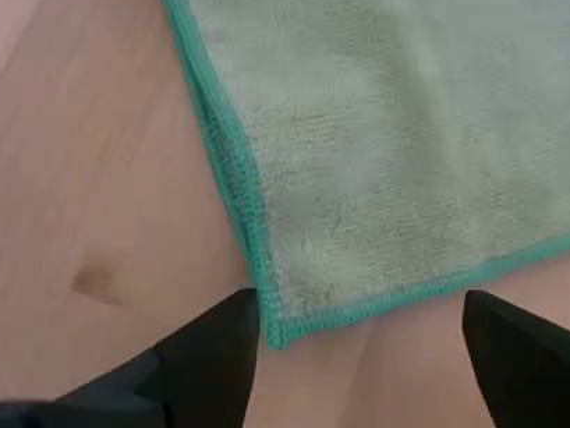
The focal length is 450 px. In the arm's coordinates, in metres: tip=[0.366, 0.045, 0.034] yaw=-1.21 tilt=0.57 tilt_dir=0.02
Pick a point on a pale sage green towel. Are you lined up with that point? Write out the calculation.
Pale sage green towel: at (453, 133)
Spot straight below the gripper: (319, 318)
Gap right in the image: about 0.051 m
Gap up in the image: about 0.068 m
Image right, in the arm's axes = (cos(yaw), sin(yaw)) = (cos(-1.21), sin(-1.21)) = (0.353, -0.936)
Image up, in the arm's axes = (-sin(yaw), cos(yaw)) = (0.936, 0.353)
Move = gap right * image right + gap up * image up = 0.051 * (0.353, -0.936) + 0.068 * (0.936, 0.353) = (0.082, -0.024) m
Target = tip + move = (0.366, 0.045) + (0.082, -0.024) = (0.448, 0.021) m
Distance to move = sqrt(0.082^2 + (-0.024)^2) = 0.085 m
Lined up (within 0.02 m)? 0.085 >= 0.02, so no
